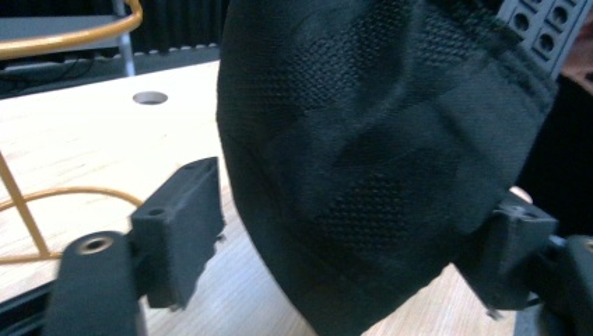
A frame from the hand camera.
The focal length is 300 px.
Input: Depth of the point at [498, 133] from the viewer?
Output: 3.3in
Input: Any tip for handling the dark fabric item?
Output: Grip gently, avoid snagging the fabric
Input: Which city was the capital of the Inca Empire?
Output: Cusco was the capital of the Inca Empire.
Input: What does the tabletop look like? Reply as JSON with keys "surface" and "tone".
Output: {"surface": "wood-look tabletop", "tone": "light"}
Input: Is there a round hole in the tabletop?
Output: Yes, there's a round hole in the tabletop.
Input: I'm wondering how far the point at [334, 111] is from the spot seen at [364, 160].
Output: 0.6in
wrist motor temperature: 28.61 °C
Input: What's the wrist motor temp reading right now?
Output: The wrist motor temperature reads 28.61 °C.
